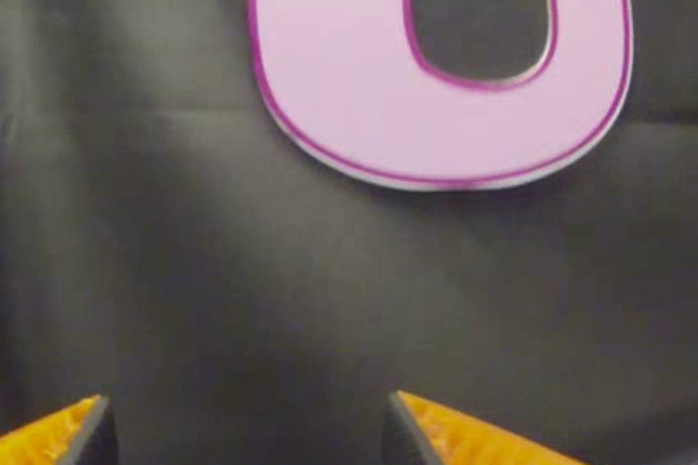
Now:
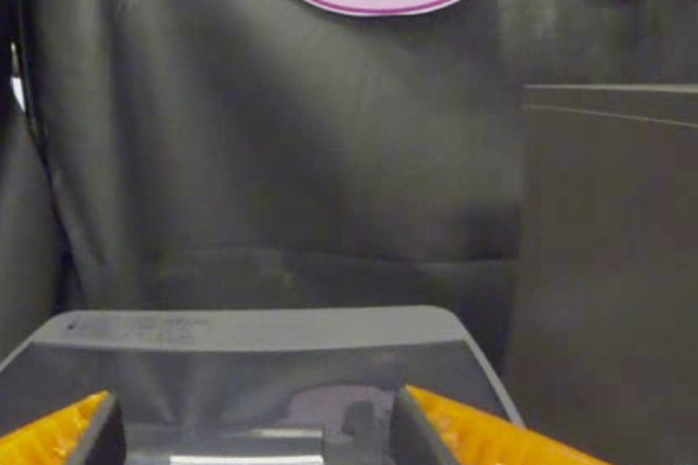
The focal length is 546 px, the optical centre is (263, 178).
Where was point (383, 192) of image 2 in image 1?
hidden
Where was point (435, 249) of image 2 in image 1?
out of view
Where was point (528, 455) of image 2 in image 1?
on the gripper
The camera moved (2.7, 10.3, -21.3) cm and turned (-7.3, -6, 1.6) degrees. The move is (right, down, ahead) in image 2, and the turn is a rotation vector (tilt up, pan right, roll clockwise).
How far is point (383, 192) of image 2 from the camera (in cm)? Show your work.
In image 1: hidden, so can't triangulate
Estimated depth ~ 56.3 cm
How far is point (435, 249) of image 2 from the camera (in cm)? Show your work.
In image 1: out of view, so can't triangulate
Estimated depth ~ 56.6 cm
